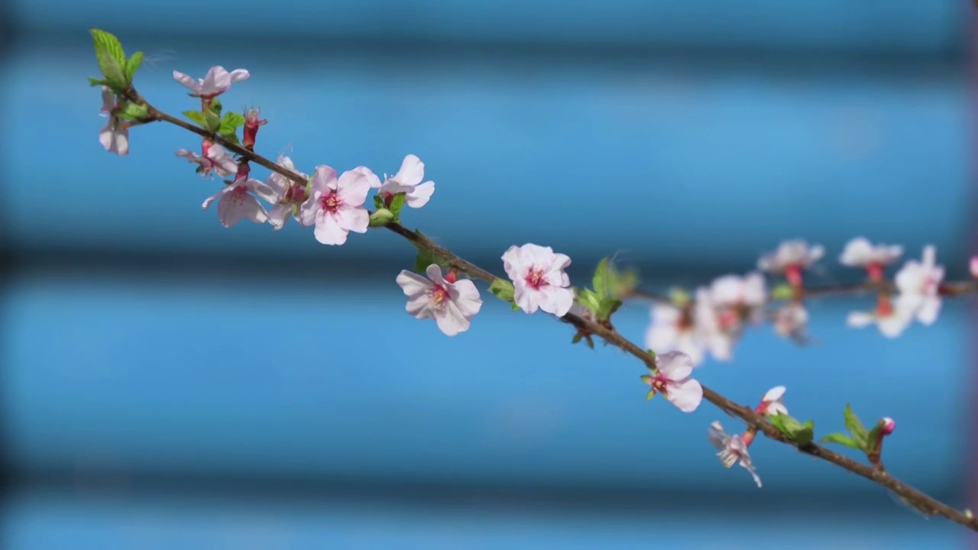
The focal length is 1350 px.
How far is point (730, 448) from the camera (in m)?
0.366
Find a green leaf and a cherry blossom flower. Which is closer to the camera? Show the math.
Green leaf: at (110, 59), depth ~ 32.5 cm
Cherry blossom flower: at (441, 299), depth ~ 35.8 cm
Depths: 32.5 < 35.8
Answer: green leaf
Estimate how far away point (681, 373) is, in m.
0.361
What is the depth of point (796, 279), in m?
0.510
